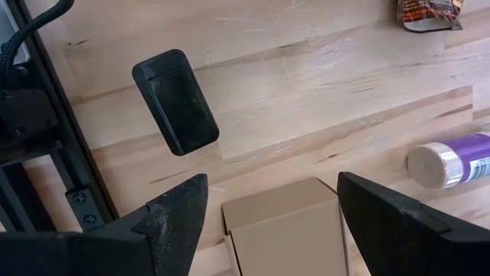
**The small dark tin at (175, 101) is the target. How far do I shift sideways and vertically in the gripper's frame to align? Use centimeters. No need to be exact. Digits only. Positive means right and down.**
[-5, -3]

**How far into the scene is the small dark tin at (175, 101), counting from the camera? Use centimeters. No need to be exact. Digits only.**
14

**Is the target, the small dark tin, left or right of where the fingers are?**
left

